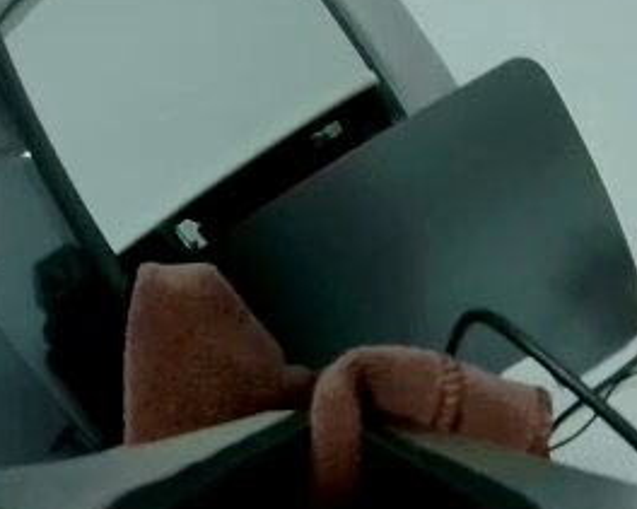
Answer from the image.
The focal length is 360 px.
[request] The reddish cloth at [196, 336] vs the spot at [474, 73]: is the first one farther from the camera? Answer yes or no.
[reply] no
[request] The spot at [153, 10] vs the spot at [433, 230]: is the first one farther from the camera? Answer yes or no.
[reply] yes
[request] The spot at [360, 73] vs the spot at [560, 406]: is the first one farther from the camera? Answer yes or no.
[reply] yes
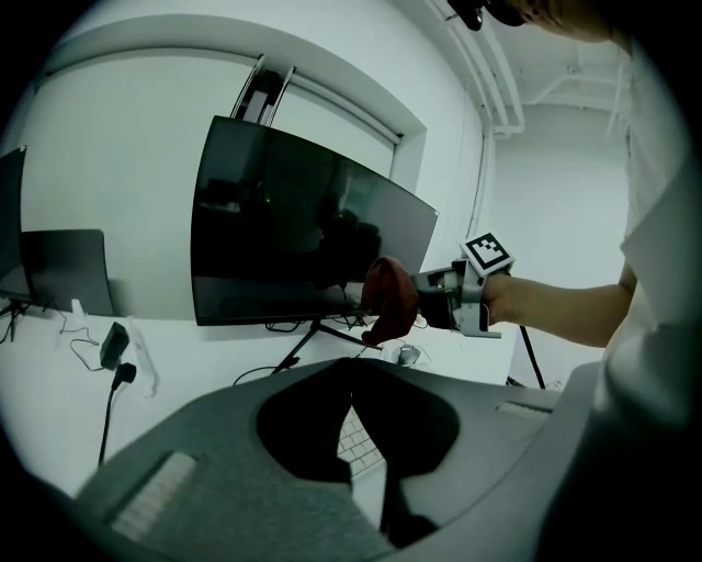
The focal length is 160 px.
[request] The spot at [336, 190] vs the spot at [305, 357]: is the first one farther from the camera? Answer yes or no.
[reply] no
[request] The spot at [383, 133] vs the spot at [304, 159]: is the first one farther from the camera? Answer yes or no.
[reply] yes
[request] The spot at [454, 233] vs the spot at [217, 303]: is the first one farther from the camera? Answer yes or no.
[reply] yes
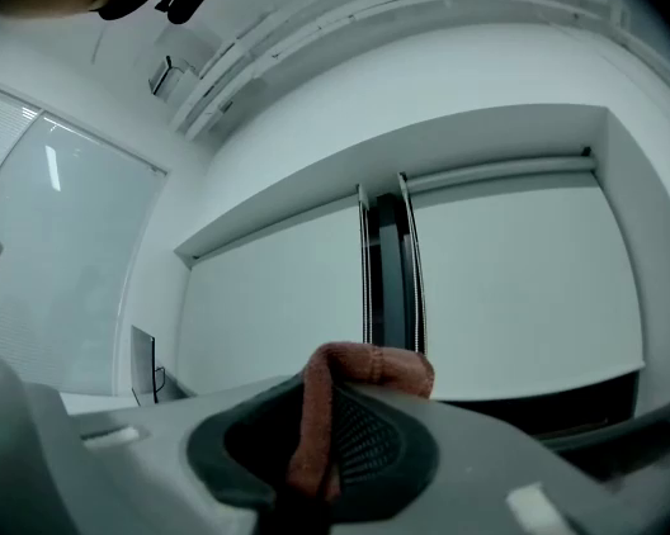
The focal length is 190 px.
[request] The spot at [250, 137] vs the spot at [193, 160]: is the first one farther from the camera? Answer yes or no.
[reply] no
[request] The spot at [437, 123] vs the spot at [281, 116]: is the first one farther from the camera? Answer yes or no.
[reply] no
